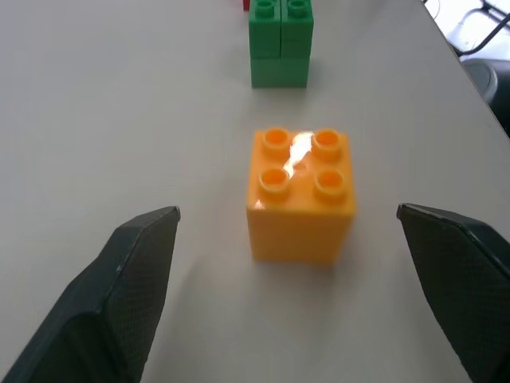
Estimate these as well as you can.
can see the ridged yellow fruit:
nope
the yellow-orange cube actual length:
1.8 inches
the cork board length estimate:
no cork board in this image
